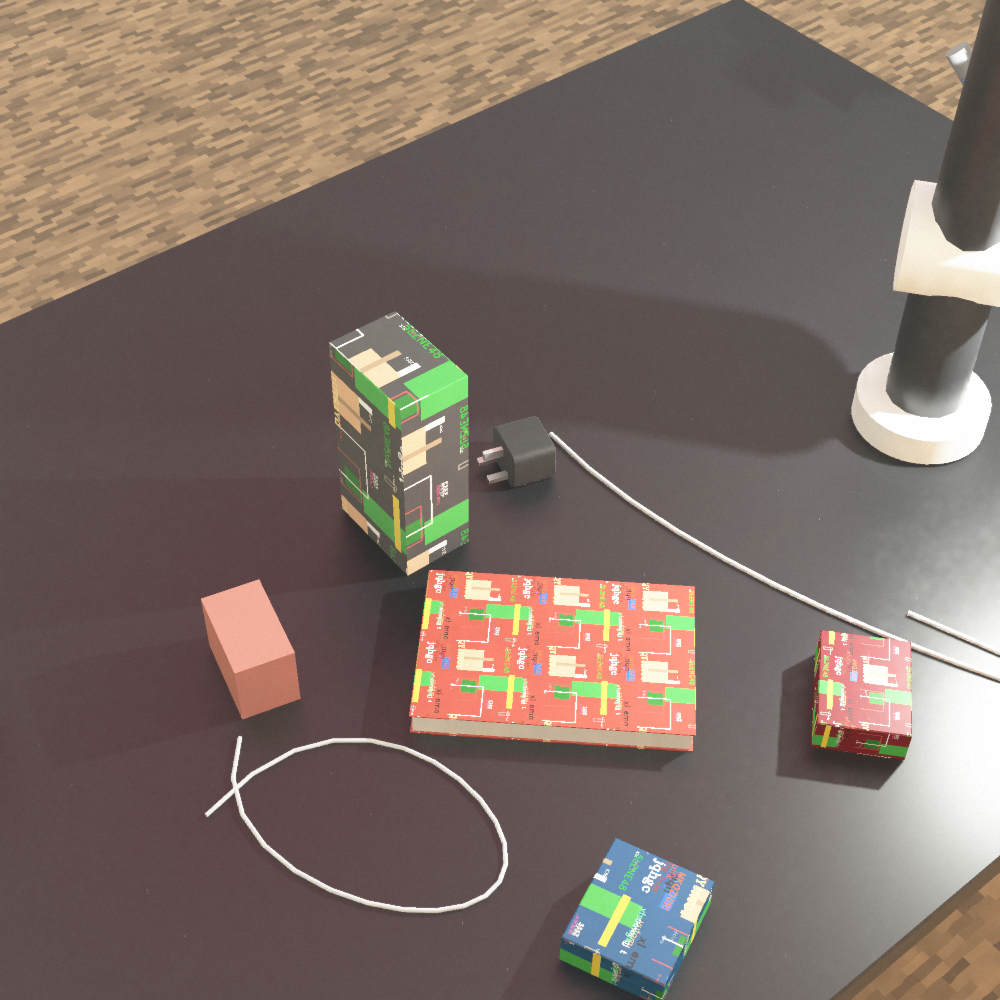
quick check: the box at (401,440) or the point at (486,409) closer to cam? box at (401,440)
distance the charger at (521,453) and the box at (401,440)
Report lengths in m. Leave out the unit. 0.2
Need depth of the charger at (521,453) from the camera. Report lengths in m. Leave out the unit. 1.3
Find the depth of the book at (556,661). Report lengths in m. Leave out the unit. 1.2
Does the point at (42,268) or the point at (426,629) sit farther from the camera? point at (42,268)
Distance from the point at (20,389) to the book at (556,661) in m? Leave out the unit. 0.6
